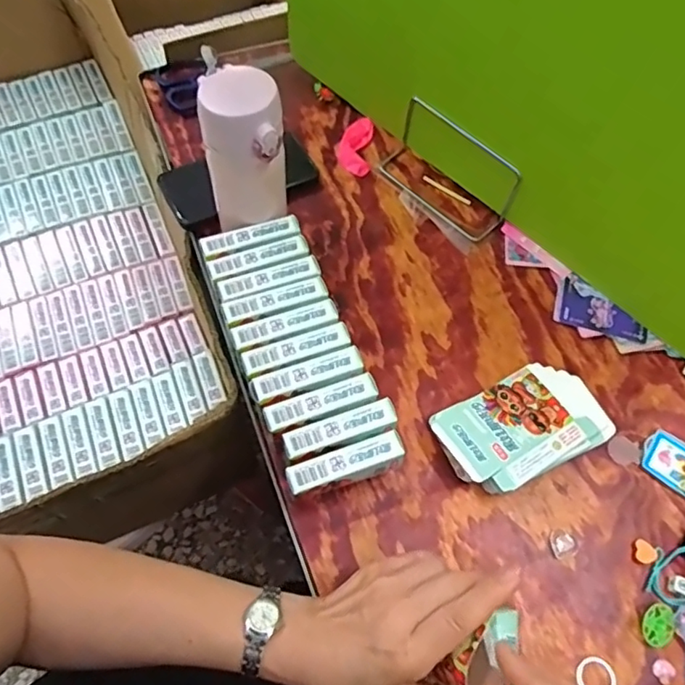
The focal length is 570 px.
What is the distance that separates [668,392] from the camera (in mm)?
559

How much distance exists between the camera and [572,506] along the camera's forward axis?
50.7cm

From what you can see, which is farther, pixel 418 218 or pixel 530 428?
pixel 418 218

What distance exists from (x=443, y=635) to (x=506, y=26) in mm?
572

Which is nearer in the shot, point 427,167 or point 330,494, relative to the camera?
point 330,494

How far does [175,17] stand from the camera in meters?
1.140

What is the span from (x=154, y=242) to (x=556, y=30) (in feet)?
1.776

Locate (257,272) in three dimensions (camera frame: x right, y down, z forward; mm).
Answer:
(-78, -64, 525)

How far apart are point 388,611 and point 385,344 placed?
0.882 feet

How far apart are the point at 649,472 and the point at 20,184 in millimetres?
848

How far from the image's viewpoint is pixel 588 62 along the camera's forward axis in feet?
1.918

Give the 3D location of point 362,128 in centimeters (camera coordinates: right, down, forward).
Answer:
(2.4, -25.5, 68.5)

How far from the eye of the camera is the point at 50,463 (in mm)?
556

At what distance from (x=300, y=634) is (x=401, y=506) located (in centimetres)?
16.0

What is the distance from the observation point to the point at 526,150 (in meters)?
0.645

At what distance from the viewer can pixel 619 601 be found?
1.540 ft

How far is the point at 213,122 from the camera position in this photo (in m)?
0.455

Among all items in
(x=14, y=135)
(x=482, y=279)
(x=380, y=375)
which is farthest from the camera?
(x=14, y=135)

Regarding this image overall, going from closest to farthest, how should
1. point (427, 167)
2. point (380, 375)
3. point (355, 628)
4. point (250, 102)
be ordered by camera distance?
point (355, 628) < point (250, 102) < point (380, 375) < point (427, 167)

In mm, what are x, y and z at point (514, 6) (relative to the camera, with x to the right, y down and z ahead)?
(174, -340, 581)

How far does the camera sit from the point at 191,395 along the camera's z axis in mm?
588

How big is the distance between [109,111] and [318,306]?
0.557 m

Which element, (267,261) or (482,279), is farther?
(482,279)
